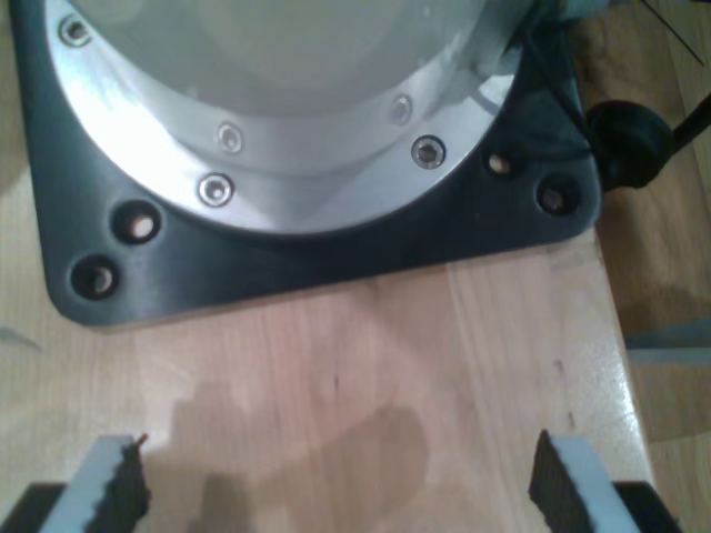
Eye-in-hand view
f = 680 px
Operator: What's the camera's distance to the surface at (86, 450)? [cm] Leave out the unit.
Robot: 17.3
Operator: Distance of the surface at (626, 197) from camera < 63 cm?
Robot: nope
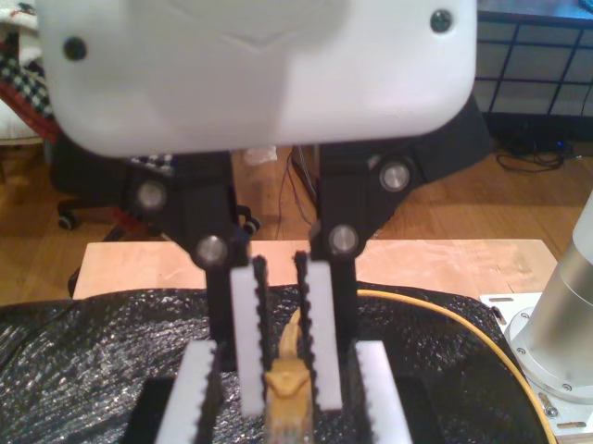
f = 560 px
Operator: What's the camera's distance to the surface at (287, 402)? [cm] Leave out the unit.
Robot: 12.8
Operator: Distance of the surface at (404, 330) from camera < 40 cm?
Robot: nope
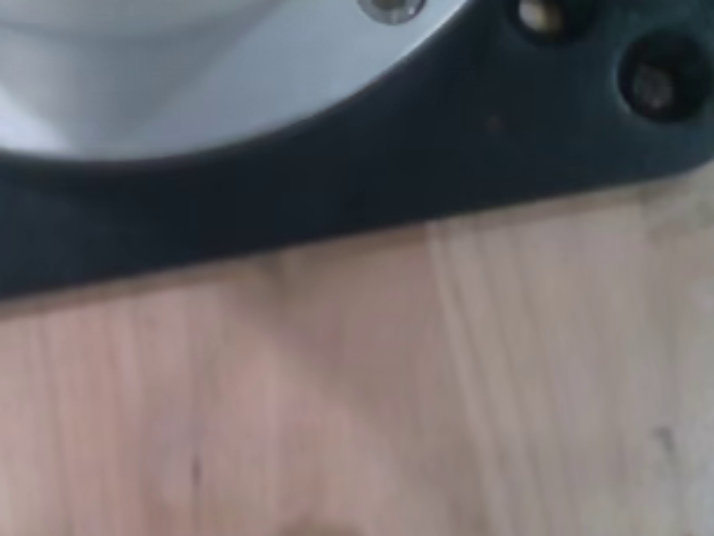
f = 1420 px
Operator: What's the camera's distance to the surface at (532, 174)? [cm] Leave out the unit.
Robot: 18.1
Operator: Distance of the surface at (268, 438) from camera < 8 cm?
Robot: nope
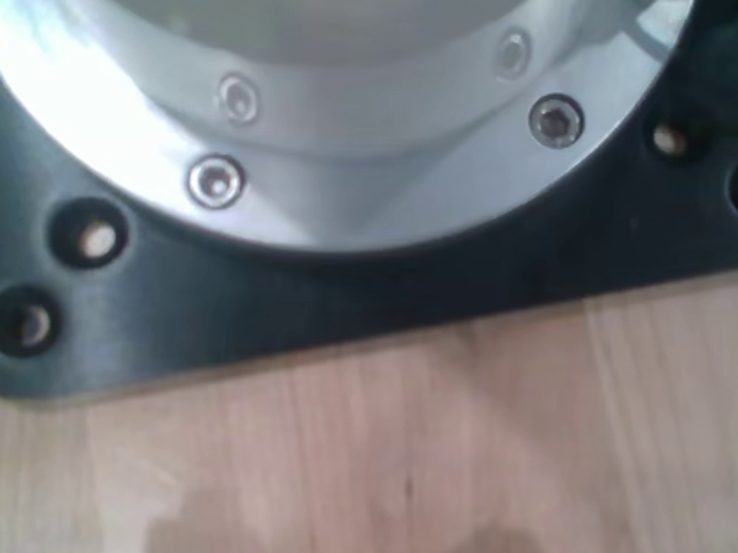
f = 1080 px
Operator: What's the camera's distance to the surface at (134, 253)? [cm] Leave out the unit.
Robot: 17.8
Operator: Distance of the surface at (461, 150) from camera < 28 cm?
Robot: yep
